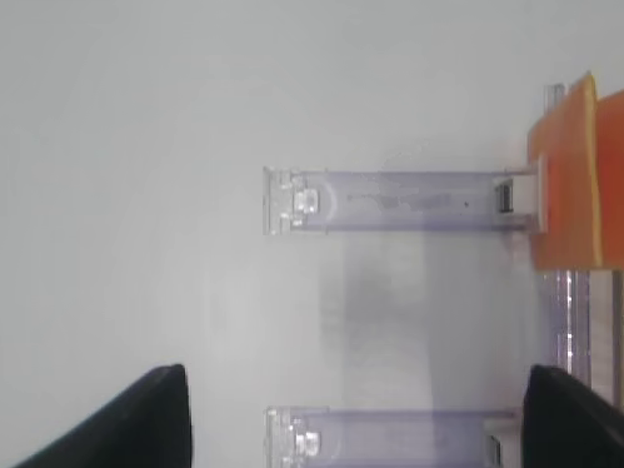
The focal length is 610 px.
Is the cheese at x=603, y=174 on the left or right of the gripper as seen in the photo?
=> Right
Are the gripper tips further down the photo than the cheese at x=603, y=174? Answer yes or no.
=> Yes
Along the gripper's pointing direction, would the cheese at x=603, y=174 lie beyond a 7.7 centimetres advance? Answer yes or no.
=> Yes
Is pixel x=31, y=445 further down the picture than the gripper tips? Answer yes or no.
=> Yes
